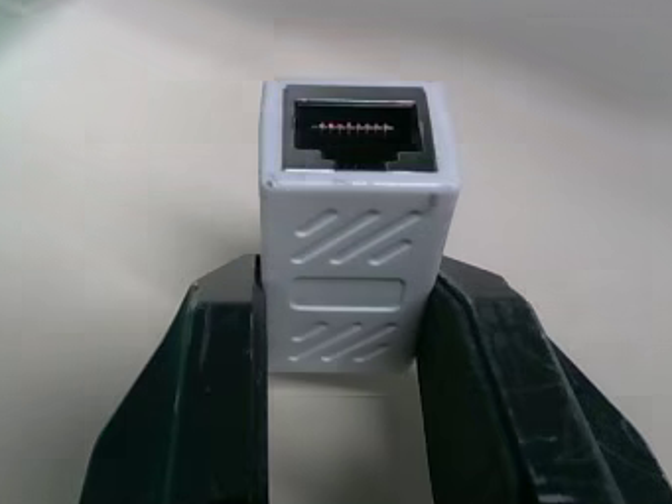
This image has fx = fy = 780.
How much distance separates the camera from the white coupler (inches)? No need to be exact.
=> 3
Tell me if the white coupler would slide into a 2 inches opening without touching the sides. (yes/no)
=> Yes.
